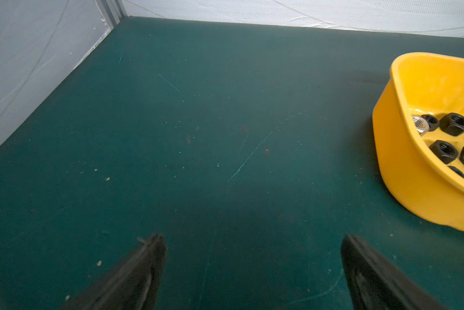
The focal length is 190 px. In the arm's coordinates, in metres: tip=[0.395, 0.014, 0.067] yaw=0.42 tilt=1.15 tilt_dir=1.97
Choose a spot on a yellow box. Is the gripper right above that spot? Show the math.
Yellow box: at (438, 85)
Going straight down, the gripper lands at: (250, 263)
Error right in the image ≈ 0.212 m
Error up in the image ≈ 0.157 m
Image right, in the arm's axes = (cos(yaw), sin(yaw)) = (cos(0.42), sin(0.42)) = (0.913, 0.408)
Image up, in the arm's axes = (-sin(yaw), cos(yaw)) = (-0.408, 0.913)
Move = error right · image right + error up · image up = 0.212 · (0.913, 0.408) + 0.157 · (-0.408, 0.913) = (0.130, 0.230) m
Goal = tip + move = (0.395, 0.014) + (0.130, 0.230) = (0.525, 0.244) m
Length of the move = √(0.130² + 0.230²) = 0.264 m
Lined up (within 0.02 m)? 0.264 ≥ 0.02, so no
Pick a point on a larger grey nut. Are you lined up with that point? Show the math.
Larger grey nut: at (455, 124)
Going straight down, the gripper lands at: (250, 263)
Error right in the image ≈ 0.227 m
Error up in the image ≈ 0.122 m
Image right, in the arm's axes = (cos(yaw), sin(yaw)) = (cos(0.42), sin(0.42)) = (0.913, 0.408)
Image up, in the arm's axes = (-sin(yaw), cos(yaw)) = (-0.408, 0.913)
Move = error right · image right + error up · image up = 0.227 · (0.913, 0.408) + 0.122 · (-0.408, 0.913) = (0.157, 0.204) m
Goal = tip + move = (0.395, 0.014) + (0.157, 0.204) = (0.552, 0.218) m
Length of the move = √(0.157² + 0.204²) = 0.257 m
Lined up (within 0.02 m)? 0.257 ≥ 0.02, so no
